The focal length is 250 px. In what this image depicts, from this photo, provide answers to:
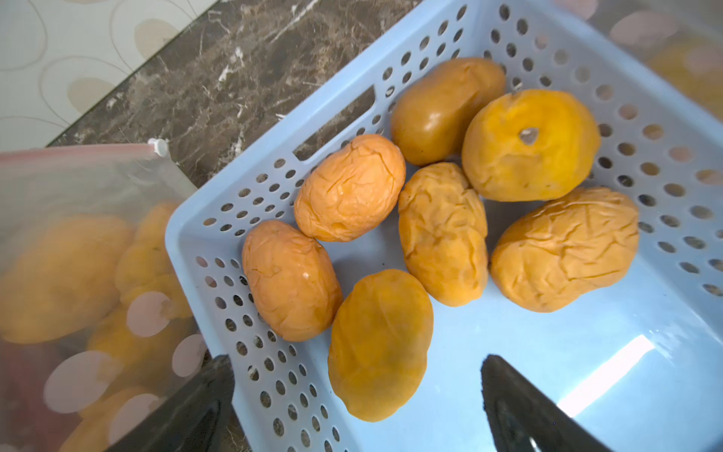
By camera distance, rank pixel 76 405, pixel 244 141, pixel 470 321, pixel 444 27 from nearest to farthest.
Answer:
pixel 76 405 < pixel 444 27 < pixel 470 321 < pixel 244 141

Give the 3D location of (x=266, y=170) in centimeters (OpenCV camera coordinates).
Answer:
(-6.0, -3.3, 16.5)

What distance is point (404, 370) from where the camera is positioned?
141 millimetres

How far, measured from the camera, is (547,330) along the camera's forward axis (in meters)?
0.175

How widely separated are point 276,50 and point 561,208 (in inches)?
11.73

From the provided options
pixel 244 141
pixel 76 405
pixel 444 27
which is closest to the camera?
pixel 76 405

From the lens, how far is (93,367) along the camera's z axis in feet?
0.422

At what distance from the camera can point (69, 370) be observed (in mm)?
121

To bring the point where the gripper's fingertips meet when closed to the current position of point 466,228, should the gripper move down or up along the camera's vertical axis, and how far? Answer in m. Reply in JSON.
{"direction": "up", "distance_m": 0.048}

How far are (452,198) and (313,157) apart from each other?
0.099 metres

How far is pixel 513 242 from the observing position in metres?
0.151

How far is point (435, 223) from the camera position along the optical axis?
6.11 inches

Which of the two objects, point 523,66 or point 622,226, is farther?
point 523,66

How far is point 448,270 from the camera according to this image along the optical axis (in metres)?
0.153

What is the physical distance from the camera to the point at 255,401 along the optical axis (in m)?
0.138

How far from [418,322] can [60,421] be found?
178 millimetres

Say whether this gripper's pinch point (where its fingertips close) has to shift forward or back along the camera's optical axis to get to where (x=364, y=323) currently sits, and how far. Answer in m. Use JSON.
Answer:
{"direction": "forward", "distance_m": 0.051}

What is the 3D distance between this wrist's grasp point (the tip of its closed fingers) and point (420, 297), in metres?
0.068

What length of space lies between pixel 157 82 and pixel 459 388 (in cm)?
43.2

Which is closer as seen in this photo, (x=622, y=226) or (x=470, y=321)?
(x=622, y=226)

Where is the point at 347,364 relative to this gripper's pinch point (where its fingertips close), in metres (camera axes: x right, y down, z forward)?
(-0.007, 0.025, 0.052)

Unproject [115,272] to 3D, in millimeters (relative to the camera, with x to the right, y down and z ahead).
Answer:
(-159, 29, 166)

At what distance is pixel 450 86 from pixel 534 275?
11.6 cm

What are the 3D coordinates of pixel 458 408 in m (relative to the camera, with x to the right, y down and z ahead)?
(0.070, 0.120, 0.178)

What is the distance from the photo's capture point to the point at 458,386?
7.09 inches

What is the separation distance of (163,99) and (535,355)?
1.415 ft
